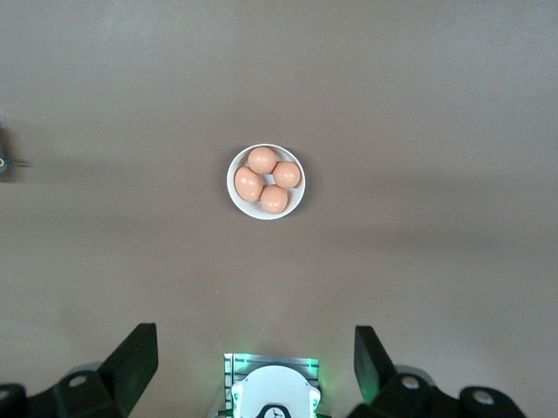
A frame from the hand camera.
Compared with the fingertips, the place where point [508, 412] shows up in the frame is lower.
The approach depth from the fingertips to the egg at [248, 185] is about 0.362m.
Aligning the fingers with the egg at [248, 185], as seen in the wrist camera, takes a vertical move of 0.057m up.
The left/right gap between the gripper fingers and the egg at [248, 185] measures 0.035m left.
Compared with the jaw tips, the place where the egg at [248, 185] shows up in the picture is higher.
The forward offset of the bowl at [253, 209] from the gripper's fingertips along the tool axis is 0.374m.
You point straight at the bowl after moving 0.030m left and 0.018m up.
